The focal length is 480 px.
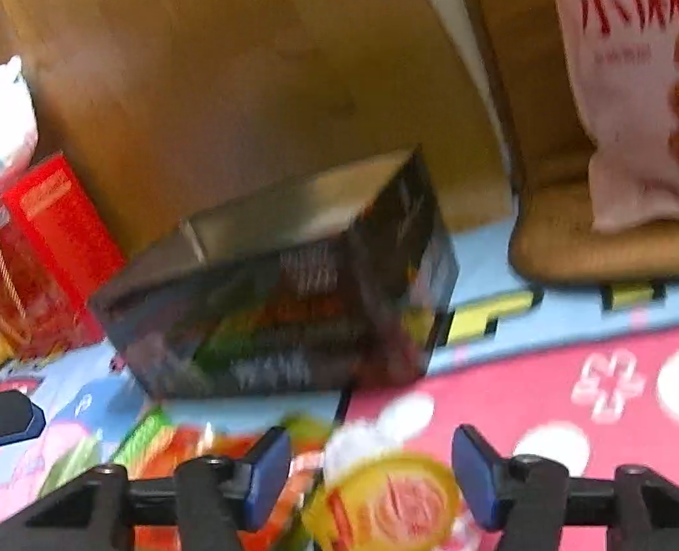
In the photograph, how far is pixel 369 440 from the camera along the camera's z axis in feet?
0.487

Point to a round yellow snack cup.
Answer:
(387, 517)

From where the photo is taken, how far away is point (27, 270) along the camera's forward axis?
1.460ft

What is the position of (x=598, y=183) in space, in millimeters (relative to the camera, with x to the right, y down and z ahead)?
(157, -59, 265)

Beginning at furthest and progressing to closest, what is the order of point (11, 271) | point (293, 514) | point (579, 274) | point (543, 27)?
point (11, 271), point (543, 27), point (579, 274), point (293, 514)

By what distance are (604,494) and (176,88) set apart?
428mm

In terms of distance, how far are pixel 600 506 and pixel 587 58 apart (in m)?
0.239

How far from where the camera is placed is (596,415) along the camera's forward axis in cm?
16.0

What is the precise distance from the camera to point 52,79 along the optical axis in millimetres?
437

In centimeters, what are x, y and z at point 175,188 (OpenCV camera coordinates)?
(-16.5, -9.0, 47.0)

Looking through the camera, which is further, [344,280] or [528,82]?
[528,82]

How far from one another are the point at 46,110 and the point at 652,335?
59.2 cm

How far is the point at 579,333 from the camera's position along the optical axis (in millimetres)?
202

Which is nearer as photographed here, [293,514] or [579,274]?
[293,514]

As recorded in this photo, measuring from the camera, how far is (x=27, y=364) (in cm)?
53.4

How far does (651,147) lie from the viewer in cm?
22.5

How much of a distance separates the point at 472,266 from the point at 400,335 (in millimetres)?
110

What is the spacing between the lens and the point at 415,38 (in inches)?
12.38
